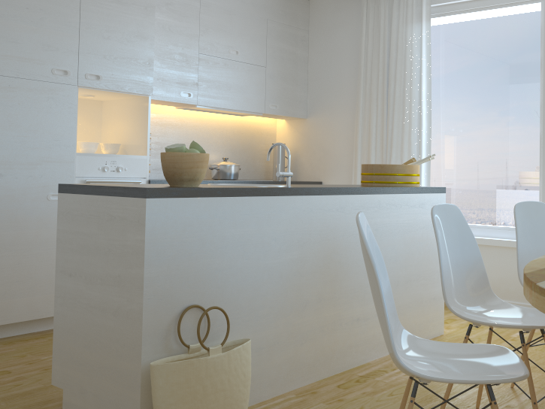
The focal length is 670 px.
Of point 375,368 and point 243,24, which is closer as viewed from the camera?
point 375,368

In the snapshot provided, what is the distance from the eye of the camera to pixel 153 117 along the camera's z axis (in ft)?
18.0

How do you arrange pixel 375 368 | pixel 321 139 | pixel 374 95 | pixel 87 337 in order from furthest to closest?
pixel 321 139 → pixel 374 95 → pixel 375 368 → pixel 87 337

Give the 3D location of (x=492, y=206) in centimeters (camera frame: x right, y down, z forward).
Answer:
(175, 2, 524)

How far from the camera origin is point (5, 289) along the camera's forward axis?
402 cm

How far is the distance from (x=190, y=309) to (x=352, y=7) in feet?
13.5

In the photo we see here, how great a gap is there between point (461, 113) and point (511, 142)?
497 millimetres

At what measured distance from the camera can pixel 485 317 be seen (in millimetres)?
2697

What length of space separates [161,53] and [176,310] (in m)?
2.88

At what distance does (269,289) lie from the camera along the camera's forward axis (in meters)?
3.04

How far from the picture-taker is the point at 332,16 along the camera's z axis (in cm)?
612

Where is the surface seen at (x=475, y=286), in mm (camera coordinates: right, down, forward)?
(871, 349, 2854)

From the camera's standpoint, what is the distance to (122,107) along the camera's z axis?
494cm

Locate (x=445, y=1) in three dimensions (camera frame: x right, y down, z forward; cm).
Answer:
(143, -168, 535)

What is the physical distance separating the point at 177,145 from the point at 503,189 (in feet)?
10.7

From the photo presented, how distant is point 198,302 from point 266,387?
1.99 ft

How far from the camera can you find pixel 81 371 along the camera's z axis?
9.14 feet

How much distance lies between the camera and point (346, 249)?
3475 millimetres

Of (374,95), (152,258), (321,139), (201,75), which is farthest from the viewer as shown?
(321,139)

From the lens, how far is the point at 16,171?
4.02 metres

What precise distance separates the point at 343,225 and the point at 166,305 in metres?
1.18

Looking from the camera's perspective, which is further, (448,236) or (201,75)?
(201,75)

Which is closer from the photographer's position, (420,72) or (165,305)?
(165,305)
